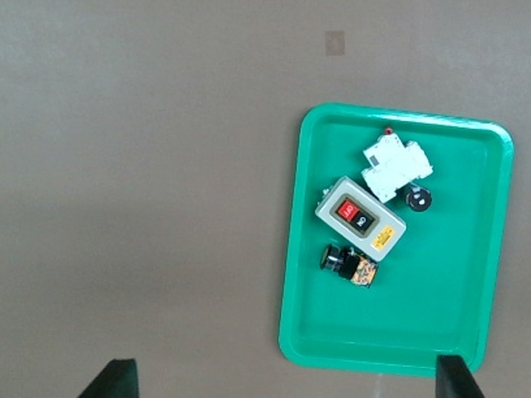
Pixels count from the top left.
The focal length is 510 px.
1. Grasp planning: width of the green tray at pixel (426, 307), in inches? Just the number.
10.4
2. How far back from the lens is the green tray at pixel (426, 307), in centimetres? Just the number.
65.9
